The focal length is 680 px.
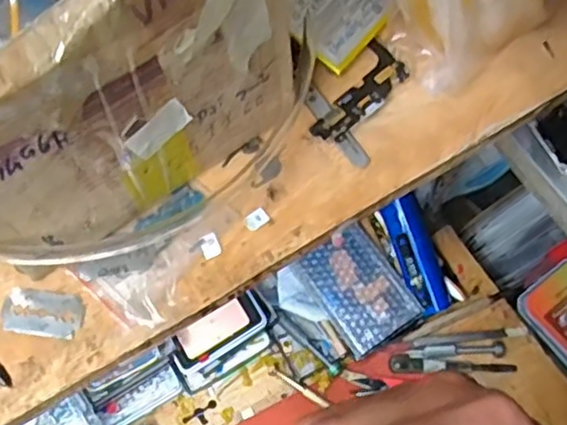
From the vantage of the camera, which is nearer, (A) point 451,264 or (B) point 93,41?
(B) point 93,41

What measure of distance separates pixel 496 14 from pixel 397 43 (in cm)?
6.3

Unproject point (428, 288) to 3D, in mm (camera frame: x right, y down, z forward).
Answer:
(150, 79, 699)

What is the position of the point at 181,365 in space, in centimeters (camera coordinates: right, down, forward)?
(-10.3, 15.5, 68.6)

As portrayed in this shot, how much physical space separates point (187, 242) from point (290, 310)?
0.380 m

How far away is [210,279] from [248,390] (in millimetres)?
391

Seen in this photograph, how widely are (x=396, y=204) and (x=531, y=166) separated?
179 millimetres

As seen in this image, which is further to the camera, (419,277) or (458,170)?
(458,170)

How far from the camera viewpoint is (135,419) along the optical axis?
691 mm

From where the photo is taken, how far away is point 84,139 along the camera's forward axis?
275mm

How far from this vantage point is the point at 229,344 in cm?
68.8

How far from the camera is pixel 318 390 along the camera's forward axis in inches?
27.45

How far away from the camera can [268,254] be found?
352mm

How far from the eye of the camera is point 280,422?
2.283 ft

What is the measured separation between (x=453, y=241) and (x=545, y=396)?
0.184 metres

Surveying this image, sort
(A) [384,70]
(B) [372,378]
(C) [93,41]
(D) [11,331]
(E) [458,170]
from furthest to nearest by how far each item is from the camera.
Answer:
(E) [458,170] > (B) [372,378] > (A) [384,70] > (D) [11,331] > (C) [93,41]

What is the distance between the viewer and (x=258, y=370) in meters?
0.713

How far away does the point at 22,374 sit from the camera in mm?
334

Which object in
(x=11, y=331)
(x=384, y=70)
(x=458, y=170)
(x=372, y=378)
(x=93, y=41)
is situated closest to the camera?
(x=93, y=41)

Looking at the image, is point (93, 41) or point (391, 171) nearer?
point (93, 41)

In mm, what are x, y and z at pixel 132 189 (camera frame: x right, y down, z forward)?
(-73, -11, 328)

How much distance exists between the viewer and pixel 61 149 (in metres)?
0.271
